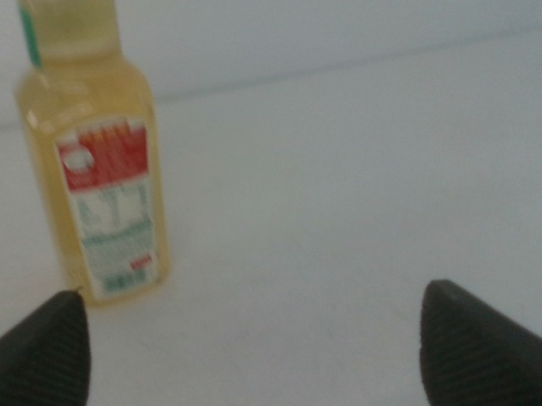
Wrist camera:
Work out how far left or right the bottle @ (83, 93) is from the claw. 68 millimetres to the left.
the depth at the bottle @ (83, 93)? 241 millimetres.
